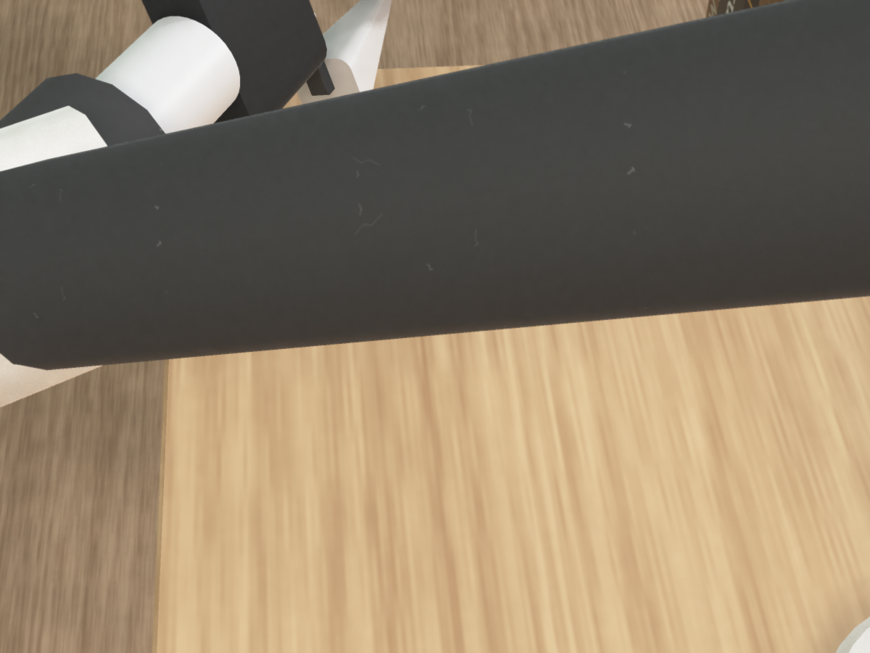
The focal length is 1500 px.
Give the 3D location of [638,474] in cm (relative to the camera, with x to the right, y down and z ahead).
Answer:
(8.2, 5.9, 60.4)

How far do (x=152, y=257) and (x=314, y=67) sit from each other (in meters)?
0.24

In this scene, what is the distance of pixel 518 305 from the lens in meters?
0.34

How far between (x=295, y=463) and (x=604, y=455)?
125 millimetres

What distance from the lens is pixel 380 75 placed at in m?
0.78

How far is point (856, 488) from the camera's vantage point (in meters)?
0.60

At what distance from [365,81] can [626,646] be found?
10.15 inches

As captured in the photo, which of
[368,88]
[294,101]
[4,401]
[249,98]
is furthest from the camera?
[294,101]

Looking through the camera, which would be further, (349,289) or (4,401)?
(4,401)

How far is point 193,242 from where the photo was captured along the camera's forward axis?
14.94 inches

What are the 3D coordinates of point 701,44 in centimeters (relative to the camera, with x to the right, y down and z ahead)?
(5.4, -5.7, 30.6)

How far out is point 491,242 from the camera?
0.33 metres

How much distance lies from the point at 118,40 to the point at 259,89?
4.670 ft

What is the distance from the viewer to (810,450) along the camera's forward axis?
2.015 ft

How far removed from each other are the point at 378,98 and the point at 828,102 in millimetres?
118

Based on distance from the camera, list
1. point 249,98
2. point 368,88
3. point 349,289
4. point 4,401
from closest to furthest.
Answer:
point 349,289 → point 4,401 → point 249,98 → point 368,88

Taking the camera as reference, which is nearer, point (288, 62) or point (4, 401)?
point (4, 401)

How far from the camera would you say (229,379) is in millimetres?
634

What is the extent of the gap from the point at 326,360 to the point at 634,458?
137mm

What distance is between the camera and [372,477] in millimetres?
600

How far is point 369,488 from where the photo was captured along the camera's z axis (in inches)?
23.46

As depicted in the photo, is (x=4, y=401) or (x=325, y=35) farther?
(x=325, y=35)

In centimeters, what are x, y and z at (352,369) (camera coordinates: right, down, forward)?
(-3.5, 1.8, 63.9)
